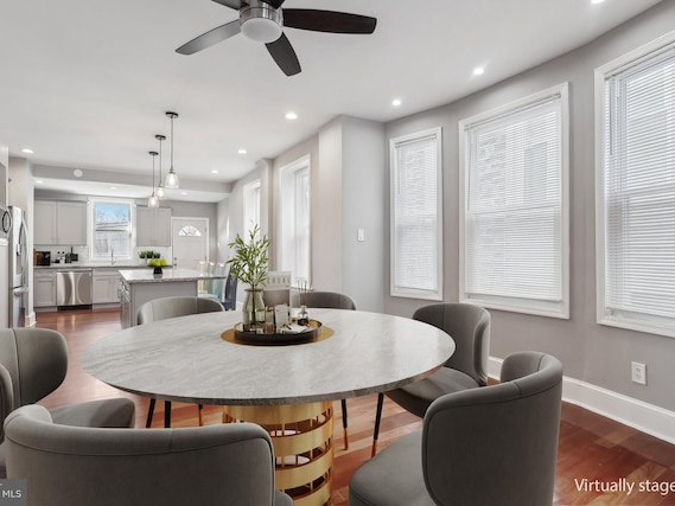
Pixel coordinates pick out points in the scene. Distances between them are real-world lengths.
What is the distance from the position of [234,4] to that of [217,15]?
30.6 inches

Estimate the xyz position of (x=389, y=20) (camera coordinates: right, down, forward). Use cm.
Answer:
(34, -151, 236)

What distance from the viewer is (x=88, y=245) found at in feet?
25.1

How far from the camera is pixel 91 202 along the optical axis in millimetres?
7686

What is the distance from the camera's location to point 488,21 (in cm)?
239

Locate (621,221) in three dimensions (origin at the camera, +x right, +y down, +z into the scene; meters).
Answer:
(1.90, -0.21, 2.49)

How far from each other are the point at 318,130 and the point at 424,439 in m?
4.11

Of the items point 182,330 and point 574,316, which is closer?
point 182,330

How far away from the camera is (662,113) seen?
2299 mm

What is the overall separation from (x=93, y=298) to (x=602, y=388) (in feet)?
26.8

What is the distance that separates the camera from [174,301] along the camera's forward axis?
235 centimetres

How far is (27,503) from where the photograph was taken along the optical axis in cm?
55

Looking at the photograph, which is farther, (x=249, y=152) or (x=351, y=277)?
(x=249, y=152)

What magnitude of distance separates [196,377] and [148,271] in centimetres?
458

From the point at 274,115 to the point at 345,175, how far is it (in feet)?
3.40

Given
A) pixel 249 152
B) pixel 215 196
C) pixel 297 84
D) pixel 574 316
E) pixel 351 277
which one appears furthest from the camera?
pixel 215 196

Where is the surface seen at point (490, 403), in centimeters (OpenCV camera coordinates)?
(34, 33, 81)

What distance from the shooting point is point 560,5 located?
2248 millimetres

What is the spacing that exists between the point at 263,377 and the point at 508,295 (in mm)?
2736

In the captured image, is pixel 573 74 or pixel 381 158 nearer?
pixel 573 74

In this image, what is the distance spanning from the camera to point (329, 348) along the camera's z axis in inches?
54.6

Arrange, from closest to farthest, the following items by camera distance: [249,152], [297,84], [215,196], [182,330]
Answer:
1. [182,330]
2. [297,84]
3. [249,152]
4. [215,196]

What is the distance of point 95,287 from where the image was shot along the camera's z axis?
23.4ft
